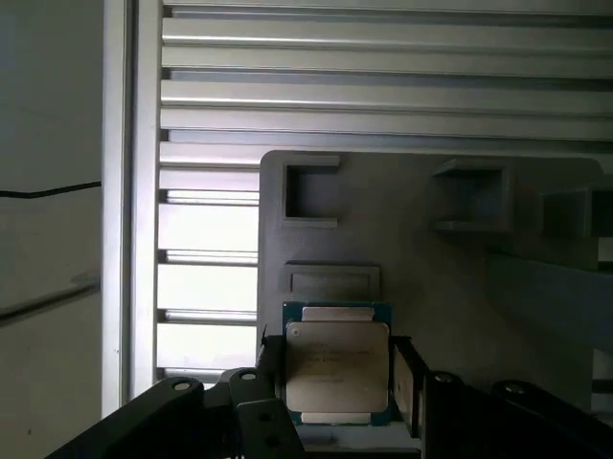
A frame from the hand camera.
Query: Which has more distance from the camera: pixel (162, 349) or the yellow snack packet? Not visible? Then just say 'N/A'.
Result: N/A
Query: So how far is pixel (344, 223) from pixel (57, 121)? [inches]
Result: 45.5 in
Query: The cpu closer than 2.5 in to the lens? Yes or no? Not visible? Then just say 'N/A'.
Result: No
